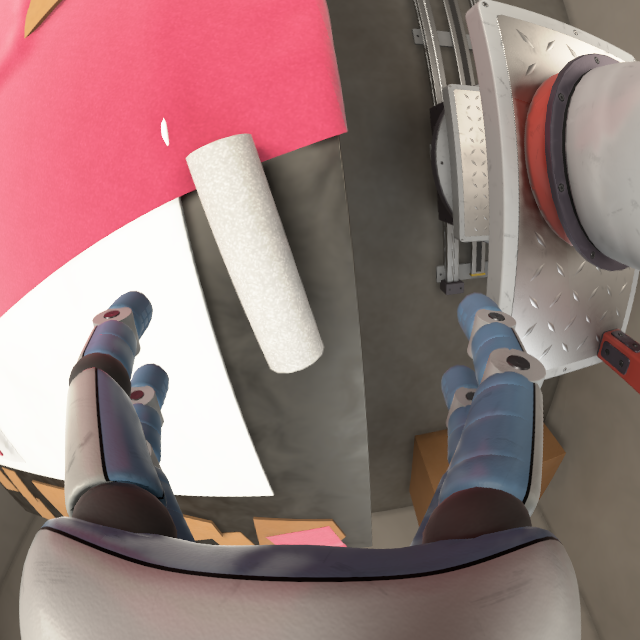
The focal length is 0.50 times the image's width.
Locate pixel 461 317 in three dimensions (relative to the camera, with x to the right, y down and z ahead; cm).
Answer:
(5.9, -0.1, 12.3)

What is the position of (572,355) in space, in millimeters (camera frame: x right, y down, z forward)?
(267, 37, 261)

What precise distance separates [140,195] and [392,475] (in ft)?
5.495

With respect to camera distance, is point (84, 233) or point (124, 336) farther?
point (84, 233)

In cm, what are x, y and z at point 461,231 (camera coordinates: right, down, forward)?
(35.1, -21.9, 71.6)

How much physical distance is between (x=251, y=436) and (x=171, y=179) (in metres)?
0.315

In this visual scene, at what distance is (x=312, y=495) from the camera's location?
17.74 inches

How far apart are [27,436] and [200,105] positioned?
63.7 cm

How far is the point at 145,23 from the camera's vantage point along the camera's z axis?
0.172 meters

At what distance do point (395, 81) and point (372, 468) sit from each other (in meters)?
1.653

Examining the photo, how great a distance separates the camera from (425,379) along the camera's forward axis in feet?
4.097

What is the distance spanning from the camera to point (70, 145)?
21.8 cm

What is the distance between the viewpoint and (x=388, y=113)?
82.3 cm

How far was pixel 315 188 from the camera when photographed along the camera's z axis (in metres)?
0.265

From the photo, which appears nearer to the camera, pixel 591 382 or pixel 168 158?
pixel 168 158

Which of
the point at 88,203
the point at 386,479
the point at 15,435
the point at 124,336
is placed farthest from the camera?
the point at 386,479

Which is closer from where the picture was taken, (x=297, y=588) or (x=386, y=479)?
(x=297, y=588)

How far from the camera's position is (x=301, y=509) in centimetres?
46.9

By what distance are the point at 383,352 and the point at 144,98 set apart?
1.102m

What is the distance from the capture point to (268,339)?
0.267 metres

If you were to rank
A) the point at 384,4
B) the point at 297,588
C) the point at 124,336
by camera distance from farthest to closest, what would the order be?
the point at 384,4 > the point at 124,336 > the point at 297,588

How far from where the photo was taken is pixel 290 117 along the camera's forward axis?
235mm

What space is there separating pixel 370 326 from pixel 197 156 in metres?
0.983
